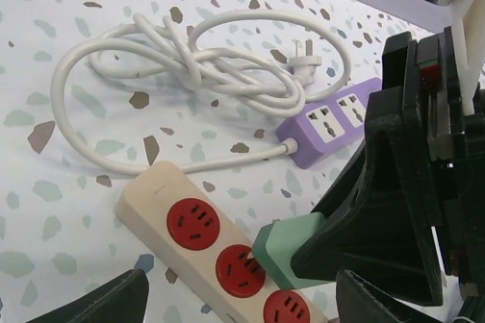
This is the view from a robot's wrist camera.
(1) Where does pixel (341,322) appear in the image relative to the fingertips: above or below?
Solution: below
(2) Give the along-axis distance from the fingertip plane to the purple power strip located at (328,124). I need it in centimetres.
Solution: 21.8 cm
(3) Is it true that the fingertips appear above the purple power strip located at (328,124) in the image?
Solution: no
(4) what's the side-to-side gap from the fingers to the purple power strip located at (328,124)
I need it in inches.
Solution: 2.9 in right
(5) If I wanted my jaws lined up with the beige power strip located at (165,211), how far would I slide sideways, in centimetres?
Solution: 5.3 cm left
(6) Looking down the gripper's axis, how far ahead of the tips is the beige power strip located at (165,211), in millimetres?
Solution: 85 mm
